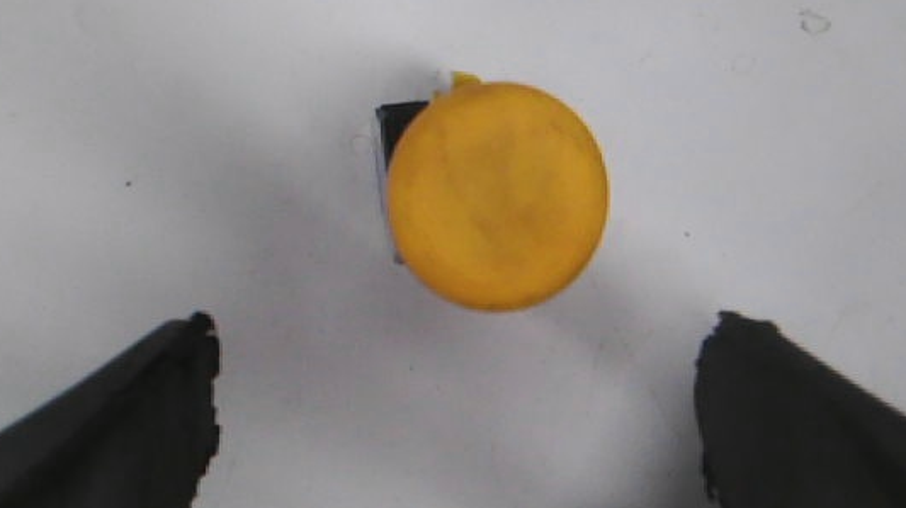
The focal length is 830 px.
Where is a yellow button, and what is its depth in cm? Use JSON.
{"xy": [495, 170], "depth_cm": 13.9}
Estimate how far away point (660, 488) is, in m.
0.231
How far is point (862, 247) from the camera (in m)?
0.240
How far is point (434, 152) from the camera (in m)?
0.137
